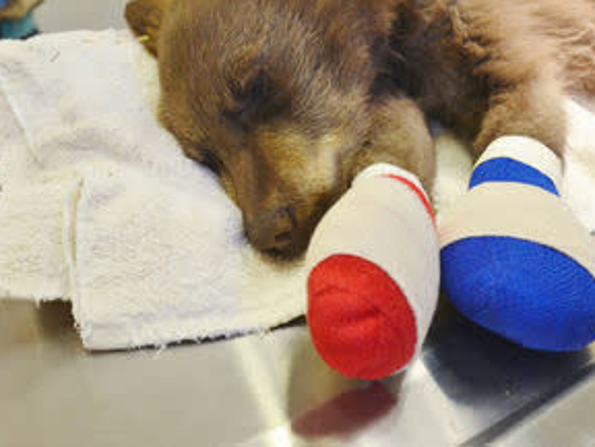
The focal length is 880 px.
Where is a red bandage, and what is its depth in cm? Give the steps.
Pixel: (360, 317)
Edges: (325, 261), (391, 373)
Apparent size = sqrt((391 - 325)^2 + (373 - 261)^2) = 130 px
Real size ≈ 8.7 cm
Depth = focal length * real size / apparent size = 880 * 8.7 / 130 = 58.9 cm
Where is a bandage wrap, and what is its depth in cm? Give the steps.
Pixel: (523, 253)
Edges: (486, 150), (562, 350)
Apparent size = sqrt((562 - 486)^2 + (350 - 150)^2) = 214 px
Real size ≈ 15.3 cm
Depth = focal length * real size / apparent size = 880 * 15.3 / 214 = 62.9 cm
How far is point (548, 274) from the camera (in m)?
0.609
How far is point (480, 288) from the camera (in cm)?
63.0
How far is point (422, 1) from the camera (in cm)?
91.2
